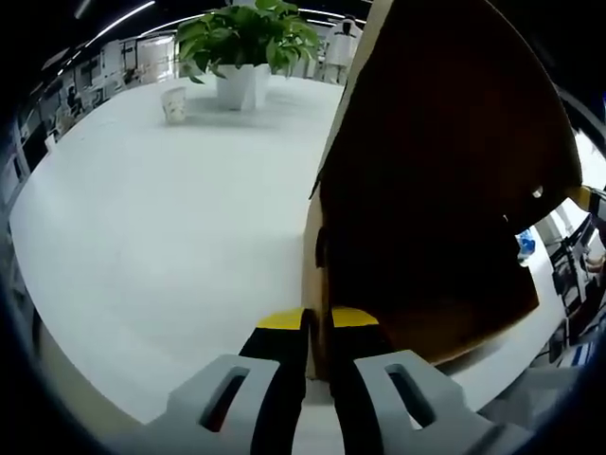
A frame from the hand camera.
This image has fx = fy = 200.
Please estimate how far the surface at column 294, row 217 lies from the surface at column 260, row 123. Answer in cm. 27.5cm
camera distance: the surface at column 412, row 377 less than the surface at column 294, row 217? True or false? True
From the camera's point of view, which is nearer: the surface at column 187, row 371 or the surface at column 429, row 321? The surface at column 187, row 371
